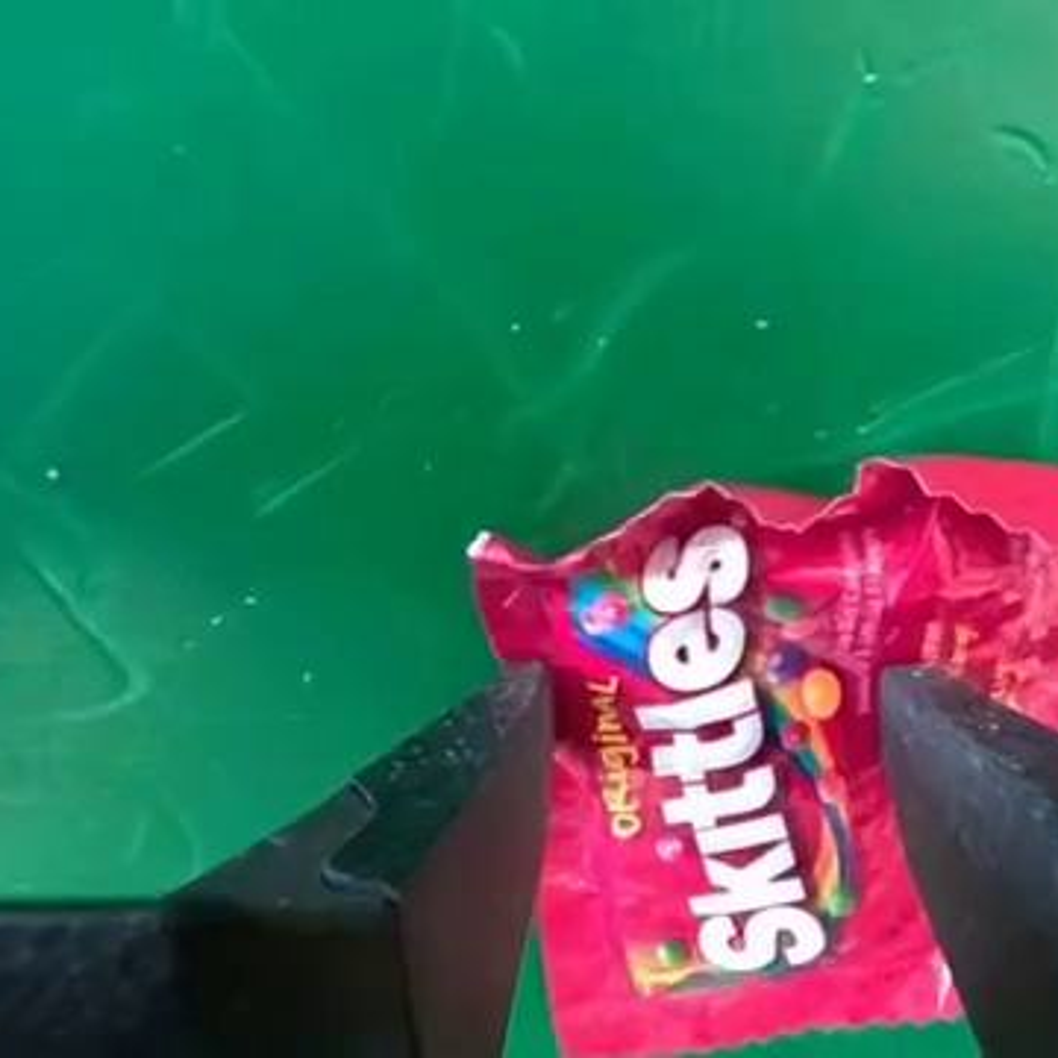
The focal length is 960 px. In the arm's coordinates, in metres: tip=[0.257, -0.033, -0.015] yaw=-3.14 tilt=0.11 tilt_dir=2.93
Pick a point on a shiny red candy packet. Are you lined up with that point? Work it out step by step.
Shiny red candy packet: at (721, 627)
Going straight down, the gripper lands at: (722, 703)
Gap right in the image ≈ -0.001 m
Gap up in the image ≈ 0.013 m
Image right, in the arm's axes = (cos(yaw), sin(yaw)) = (cos(-3.14), sin(-3.14)) = (-1.000, -0.002)
Image up, in the arm's axes = (-sin(yaw), cos(yaw)) = (0.002, -1.000)
Move = gap right × image right + gap up × image up = -0.001 × (-1.000, -0.002) + 0.013 × (0.002, -1.000) = (0.001, -0.013) m
Target = tip + move = (0.257, -0.033) + (0.001, -0.013) = (0.258, -0.046) m
Length of the move = √(0.001² + (-0.013)²) = 0.013 m
Lined up (within 0.02 m)? 0.013 < 0.02, so yes
